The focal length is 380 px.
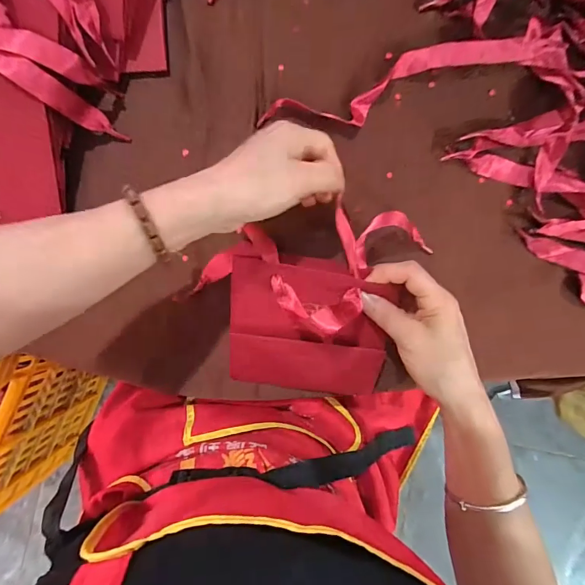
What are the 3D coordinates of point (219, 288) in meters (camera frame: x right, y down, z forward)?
(-0.065, -0.004, 0.340)

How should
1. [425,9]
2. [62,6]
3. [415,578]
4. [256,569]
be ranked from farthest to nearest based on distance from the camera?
[425,9]
[62,6]
[415,578]
[256,569]

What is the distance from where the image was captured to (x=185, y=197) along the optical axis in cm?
22.3

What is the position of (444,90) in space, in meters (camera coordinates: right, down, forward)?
(0.144, -0.191, 0.359)

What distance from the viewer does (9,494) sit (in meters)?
0.65

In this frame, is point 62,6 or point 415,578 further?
point 62,6

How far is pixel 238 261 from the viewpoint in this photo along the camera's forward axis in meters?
0.30

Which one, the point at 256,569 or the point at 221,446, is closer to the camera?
the point at 256,569

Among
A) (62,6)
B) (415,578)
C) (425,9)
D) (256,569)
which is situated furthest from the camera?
(425,9)

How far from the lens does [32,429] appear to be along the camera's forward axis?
2.011 feet

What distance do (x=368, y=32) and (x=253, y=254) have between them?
247 mm

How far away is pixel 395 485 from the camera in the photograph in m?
0.47

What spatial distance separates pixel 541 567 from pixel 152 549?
28.5 centimetres

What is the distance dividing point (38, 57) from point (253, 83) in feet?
0.55

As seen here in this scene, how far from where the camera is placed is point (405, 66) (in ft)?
1.13

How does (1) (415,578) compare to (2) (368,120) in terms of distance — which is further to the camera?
(2) (368,120)

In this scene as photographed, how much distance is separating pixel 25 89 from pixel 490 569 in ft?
1.65

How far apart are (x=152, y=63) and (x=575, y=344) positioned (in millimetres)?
486

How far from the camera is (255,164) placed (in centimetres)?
23.9

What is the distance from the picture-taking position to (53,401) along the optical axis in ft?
2.15

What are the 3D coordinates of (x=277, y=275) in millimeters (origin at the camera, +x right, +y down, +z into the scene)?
(-12, -14, 308)

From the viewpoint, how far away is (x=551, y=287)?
369 mm

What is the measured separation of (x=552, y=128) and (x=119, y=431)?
49.8cm
